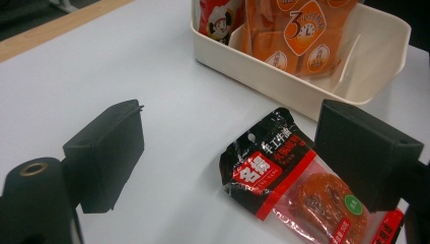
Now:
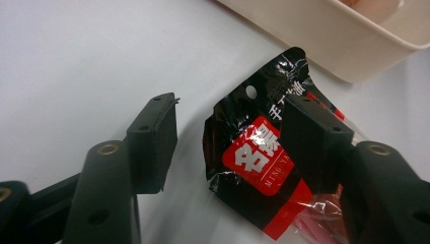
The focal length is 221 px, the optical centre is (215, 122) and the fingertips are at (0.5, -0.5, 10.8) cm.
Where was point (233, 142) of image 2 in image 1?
[239, 166]
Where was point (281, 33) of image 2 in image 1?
[275, 96]
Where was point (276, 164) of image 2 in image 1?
[264, 178]
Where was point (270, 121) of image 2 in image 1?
[263, 154]
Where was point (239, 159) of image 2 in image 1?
[242, 175]
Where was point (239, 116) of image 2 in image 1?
[243, 151]
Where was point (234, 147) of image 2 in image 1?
[240, 169]
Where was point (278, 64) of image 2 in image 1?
[271, 118]
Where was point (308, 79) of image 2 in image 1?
[294, 125]
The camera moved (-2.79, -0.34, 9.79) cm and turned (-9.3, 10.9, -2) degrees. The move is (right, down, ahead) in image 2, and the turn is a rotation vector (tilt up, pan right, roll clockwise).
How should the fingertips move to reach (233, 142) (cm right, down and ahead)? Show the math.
Match in image 1: (239, 166)
Lens distortion: small
With the camera's turn undone = (239, 166) rotated by (9.3, -10.9, 2) degrees = (196, 129)
Shift in x = 196 - 233 = -37 px
Pixels from centre = 196 - 215 = -19 px
Depth = (focal length * move right - pixels from centre * move ahead) / shift = (221 * (-2.79) - (-19) * 9.79) / (-37) = (-616.59 - (-186.01)) / (-37) = -430.58 / (-37) = 11.6 cm
Right of the camera = (x - centre x) * depth / focal length = (233 - 215) * 11.6 / 221 = 0.9 cm
Down from the camera = (y - centre y) * depth / focal length = (142 - 122) * 11.6 / 221 = 1.0 cm
From the fingertips = (right, down, depth) - fingertips = (0.9, 1.0, 11.6) - (0.5, -0.5, 10.8) = (0.4, 1.5, 0.8) cm
Between the fingers? maybe
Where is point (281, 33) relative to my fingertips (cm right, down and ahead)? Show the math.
Match in image 1: (275, 96)
Lens distortion: small
With the camera's turn undone = (275, 96) rotated by (9.3, -10.9, 2) degrees = (234, 61)
Shift in x = 234 - 281 = -47 px
Pixels from centre = 234 - 215 = 19 px
Depth = (focal length * move right - pixels from centre * move ahead) / shift = (221 * (-2.79) - 19 * 9.79) / (-47) = (-616.59 - 186.01) / (-47) = -802.6 / (-47) = 17.1 cm
Right of the camera = (x - centre x) * depth / focal length = (281 - 215) * 17.1 / 221 = 5.1 cm
Down from the camera = (y - centre y) * depth / focal length = (33 - 122) * 17.1 / 221 = -6.9 cm
From the fingertips = (right, down, depth) - fingertips = (5.1, -6.9, 17.1) - (0.5, -0.5, 10.8) = (4.6, -6.4, 6.3) cm
Between the fingers? no
